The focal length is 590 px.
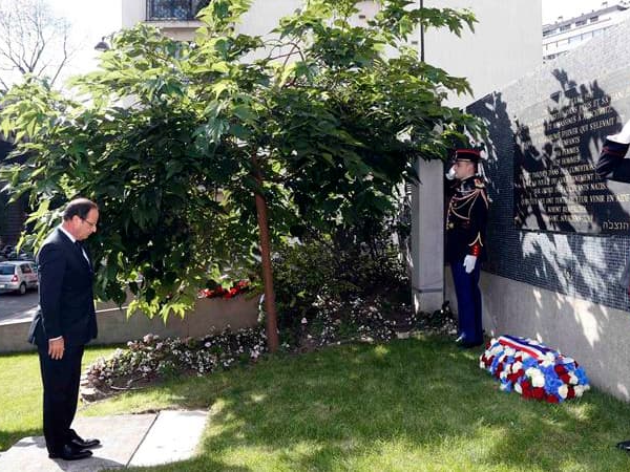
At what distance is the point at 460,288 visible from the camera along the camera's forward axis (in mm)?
6567

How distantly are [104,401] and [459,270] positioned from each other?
4396 millimetres

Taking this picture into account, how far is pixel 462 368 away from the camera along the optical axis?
19.3 feet

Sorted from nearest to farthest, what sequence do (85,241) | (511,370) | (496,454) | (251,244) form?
(496,454)
(511,370)
(85,241)
(251,244)

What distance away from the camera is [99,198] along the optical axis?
6091 mm

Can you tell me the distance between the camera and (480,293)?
6821 millimetres

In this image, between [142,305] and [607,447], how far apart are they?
5.70m

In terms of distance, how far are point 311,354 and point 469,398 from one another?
2.57 meters

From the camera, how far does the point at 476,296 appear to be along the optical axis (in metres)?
6.55

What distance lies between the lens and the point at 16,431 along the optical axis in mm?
6296

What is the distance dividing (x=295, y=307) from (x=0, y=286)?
23.8 m

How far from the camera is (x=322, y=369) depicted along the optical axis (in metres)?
6.37

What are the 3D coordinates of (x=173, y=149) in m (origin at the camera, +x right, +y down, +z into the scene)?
(-1.41, -0.86, 5.86)

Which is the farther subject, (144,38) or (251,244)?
(251,244)

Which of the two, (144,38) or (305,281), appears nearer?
(144,38)

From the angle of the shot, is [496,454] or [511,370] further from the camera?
[511,370]

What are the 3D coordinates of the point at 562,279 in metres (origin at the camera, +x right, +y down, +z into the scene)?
(2.32, 0.41, 5.45)

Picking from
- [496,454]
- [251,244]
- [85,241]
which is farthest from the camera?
[251,244]

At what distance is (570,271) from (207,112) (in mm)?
3538

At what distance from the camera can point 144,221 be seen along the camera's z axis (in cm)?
579

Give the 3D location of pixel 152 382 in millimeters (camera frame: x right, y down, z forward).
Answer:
(-2068, 1868, 7499)

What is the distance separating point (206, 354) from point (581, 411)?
190 inches

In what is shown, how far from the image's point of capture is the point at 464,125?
696 cm
